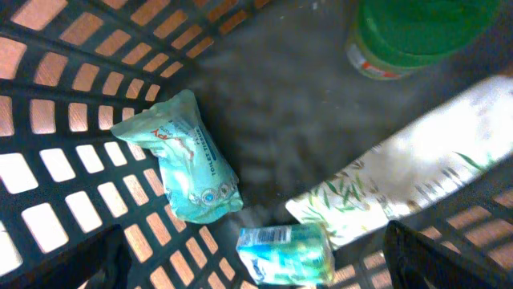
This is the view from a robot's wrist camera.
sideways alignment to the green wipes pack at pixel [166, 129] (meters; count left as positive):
+0.073
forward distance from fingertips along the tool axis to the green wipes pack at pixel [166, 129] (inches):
5.0
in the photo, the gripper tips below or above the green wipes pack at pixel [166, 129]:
below
